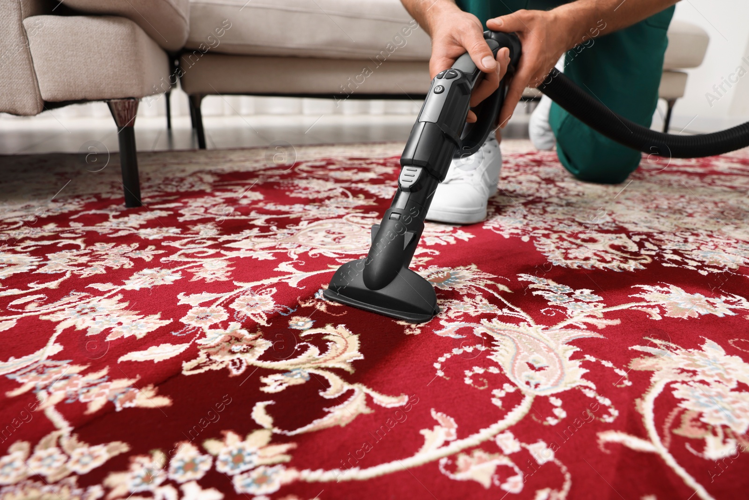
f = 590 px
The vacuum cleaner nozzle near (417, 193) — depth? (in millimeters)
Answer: 709 millimeters or so.
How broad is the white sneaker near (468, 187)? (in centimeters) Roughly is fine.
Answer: About 9 centimeters.
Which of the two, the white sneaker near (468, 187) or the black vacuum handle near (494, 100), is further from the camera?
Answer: That's the white sneaker.
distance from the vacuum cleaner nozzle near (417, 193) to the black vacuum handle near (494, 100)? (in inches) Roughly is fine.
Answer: My estimate is 9 inches.
